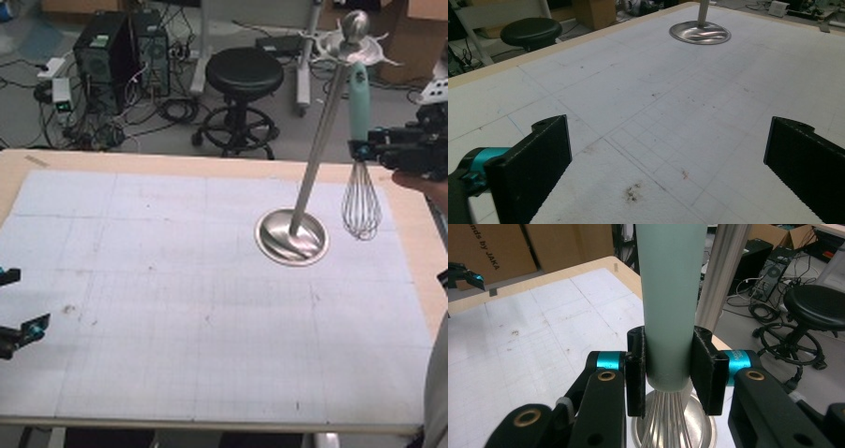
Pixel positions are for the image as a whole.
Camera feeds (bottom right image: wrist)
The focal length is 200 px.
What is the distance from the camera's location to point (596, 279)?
0.677 m

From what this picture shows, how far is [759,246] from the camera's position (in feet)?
4.972

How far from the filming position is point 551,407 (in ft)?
1.215

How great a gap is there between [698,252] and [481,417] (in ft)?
1.498

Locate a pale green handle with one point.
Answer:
[669, 303]

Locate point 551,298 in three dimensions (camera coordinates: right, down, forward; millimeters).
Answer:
(-282, -112, 603)

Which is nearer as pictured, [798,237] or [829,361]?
[829,361]

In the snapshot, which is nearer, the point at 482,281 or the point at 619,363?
the point at 619,363

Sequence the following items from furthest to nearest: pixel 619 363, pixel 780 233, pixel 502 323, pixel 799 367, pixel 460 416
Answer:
pixel 780 233, pixel 799 367, pixel 502 323, pixel 460 416, pixel 619 363

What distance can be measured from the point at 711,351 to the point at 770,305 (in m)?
1.739

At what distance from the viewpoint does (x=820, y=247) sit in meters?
2.027

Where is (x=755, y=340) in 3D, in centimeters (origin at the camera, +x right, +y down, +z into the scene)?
(73.8, 3.1, 137.0)

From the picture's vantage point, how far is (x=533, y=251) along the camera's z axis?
6.006 ft

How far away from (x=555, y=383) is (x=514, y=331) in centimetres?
21.0

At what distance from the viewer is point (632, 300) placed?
23.57 inches

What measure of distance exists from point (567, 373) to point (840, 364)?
158.0cm

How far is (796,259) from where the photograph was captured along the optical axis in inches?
82.73

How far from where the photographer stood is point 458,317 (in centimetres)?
54.0
